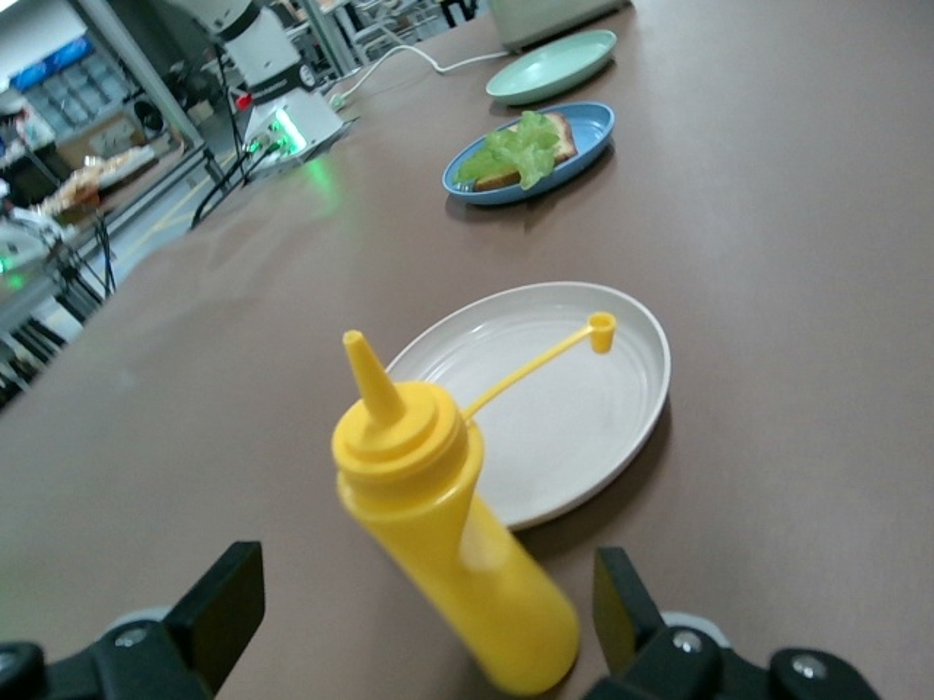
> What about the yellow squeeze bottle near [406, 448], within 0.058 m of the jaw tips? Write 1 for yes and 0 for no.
1
